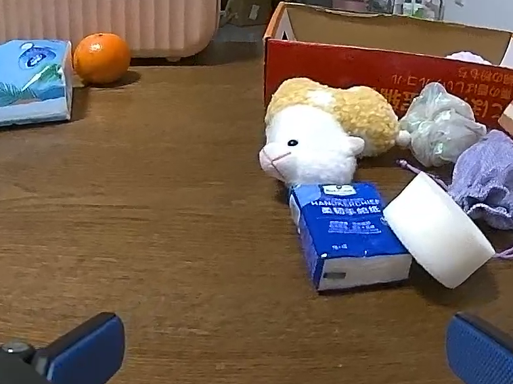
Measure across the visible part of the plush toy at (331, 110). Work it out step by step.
Physical size ≈ 10.9 cm
Edges: (275, 93), (409, 135)
Size in pixels = √((409 − 275)² + (135 − 93)²) = 140 px
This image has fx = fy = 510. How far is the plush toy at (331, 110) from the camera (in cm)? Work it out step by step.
Distance from the camera = focal length × physical size / size in pixels = 510 × 10.9 / 140 = 39.7 cm
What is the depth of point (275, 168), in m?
0.319
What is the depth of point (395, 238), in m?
0.265
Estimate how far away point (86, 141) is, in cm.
40.1
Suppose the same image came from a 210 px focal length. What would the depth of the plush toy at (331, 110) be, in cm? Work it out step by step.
Distance from the camera = focal length × physical size / size in pixels = 210 × 10.9 / 140 = 16.4 cm
